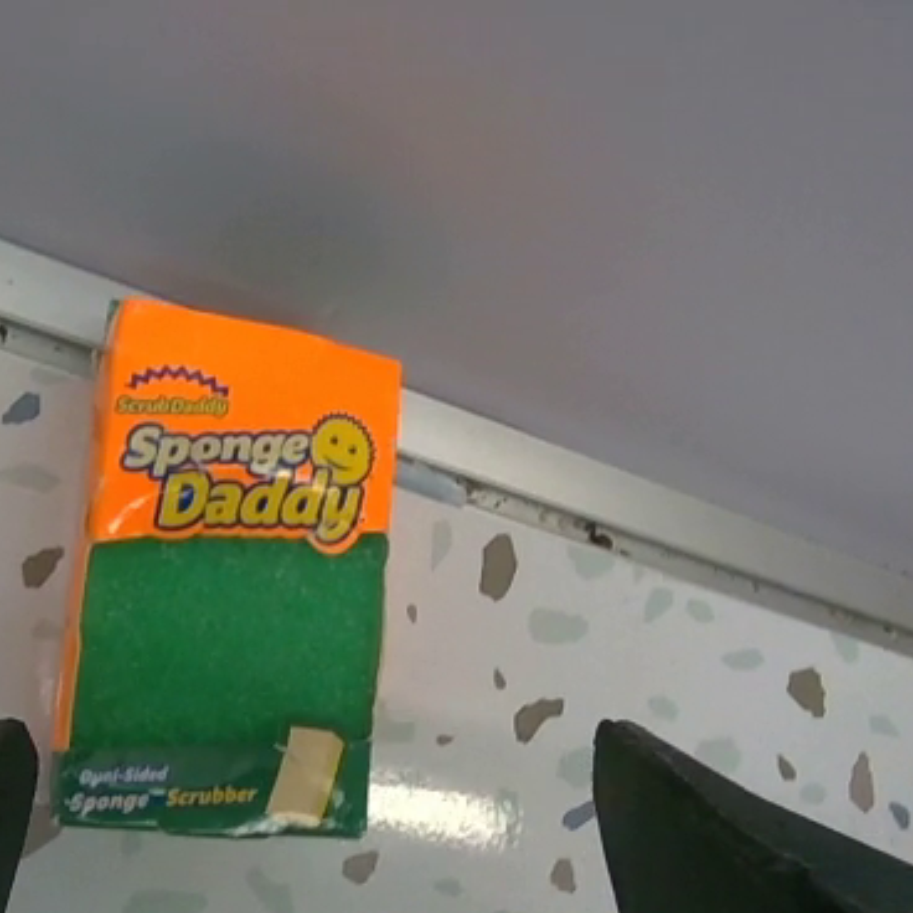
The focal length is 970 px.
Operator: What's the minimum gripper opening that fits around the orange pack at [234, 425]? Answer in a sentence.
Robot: The real width of the orange pack at [234, 425] is roughly 48 mm.
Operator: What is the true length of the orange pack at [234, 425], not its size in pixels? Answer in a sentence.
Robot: The overall length of the orange pack at [234, 425] works out to 69 mm.
